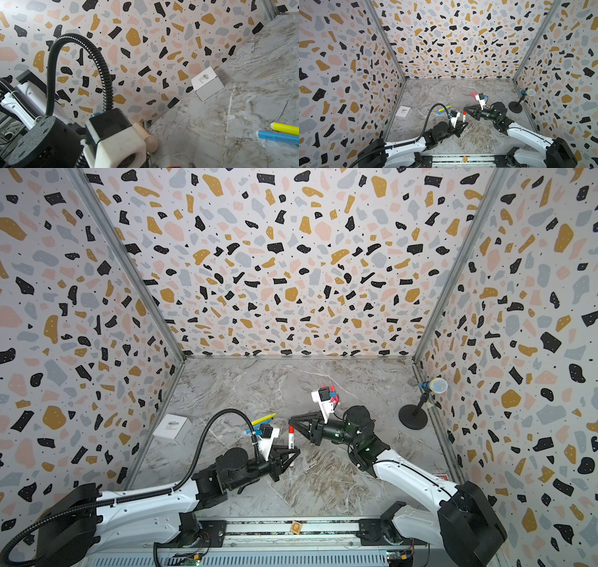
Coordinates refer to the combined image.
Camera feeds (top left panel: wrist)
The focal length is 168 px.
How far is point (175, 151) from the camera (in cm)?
50.2
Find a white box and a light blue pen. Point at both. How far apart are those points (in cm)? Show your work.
White box: at (207, 82), depth: about 56.7 cm
Light blue pen: at (291, 138), depth: about 31.5 cm
Difference across the image: about 13.8 cm
Depth difference = 56.7 - 31.5 = 25.2 cm
Distance = sqrt(difference across the image^2 + depth difference^2) = sqrt(13.8^2 + 25.2^2) = 28.7 cm
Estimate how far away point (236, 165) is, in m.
0.36
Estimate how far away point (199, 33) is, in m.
0.72
